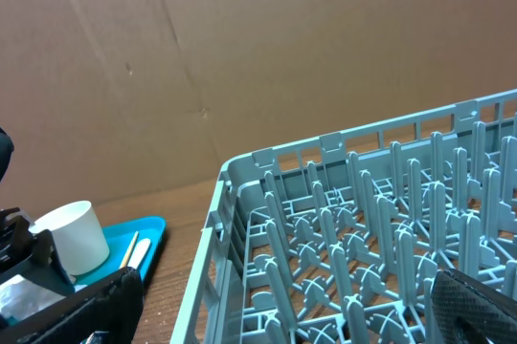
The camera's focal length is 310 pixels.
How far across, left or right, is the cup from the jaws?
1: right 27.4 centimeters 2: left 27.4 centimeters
2
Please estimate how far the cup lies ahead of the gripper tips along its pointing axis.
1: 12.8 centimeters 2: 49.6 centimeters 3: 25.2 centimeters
3
